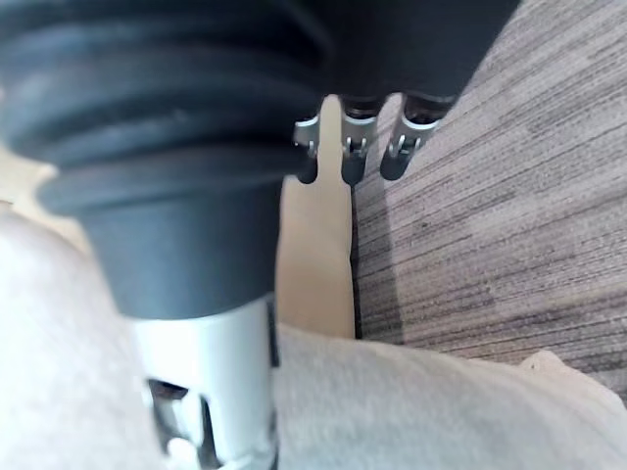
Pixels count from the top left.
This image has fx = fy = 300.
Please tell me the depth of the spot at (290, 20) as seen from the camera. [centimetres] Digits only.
5.3
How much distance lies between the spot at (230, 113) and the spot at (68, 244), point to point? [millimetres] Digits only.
100
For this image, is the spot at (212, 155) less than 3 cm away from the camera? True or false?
false
